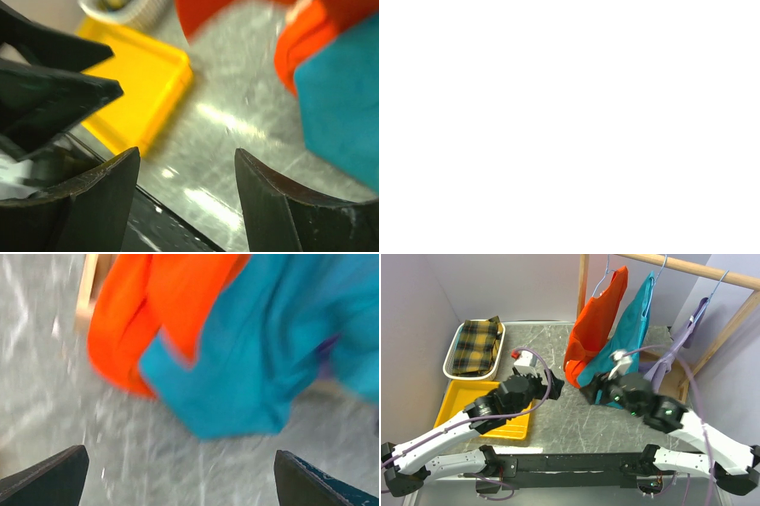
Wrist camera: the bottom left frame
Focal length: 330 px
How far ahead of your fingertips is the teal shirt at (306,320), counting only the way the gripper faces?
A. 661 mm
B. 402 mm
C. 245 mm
C
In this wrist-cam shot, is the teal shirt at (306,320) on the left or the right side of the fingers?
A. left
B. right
B
